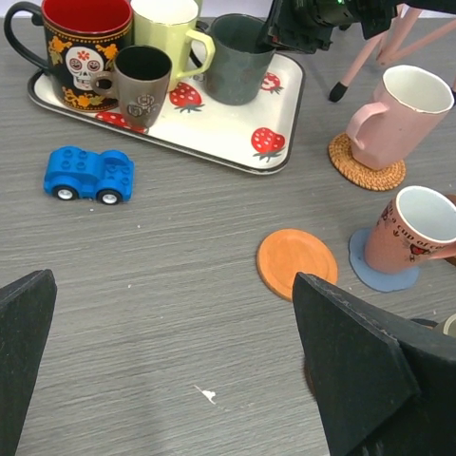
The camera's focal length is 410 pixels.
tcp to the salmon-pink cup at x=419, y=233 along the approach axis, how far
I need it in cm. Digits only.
16.1
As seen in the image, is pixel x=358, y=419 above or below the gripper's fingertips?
below
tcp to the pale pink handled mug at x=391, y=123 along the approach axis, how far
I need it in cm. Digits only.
31.0
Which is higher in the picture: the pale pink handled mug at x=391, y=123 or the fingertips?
the pale pink handled mug at x=391, y=123
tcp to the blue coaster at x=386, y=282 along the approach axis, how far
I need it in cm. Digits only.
16.3
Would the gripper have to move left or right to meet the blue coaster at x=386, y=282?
right
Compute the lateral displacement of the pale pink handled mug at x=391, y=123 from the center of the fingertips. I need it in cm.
right by 24.7
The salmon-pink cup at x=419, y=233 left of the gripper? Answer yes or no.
no
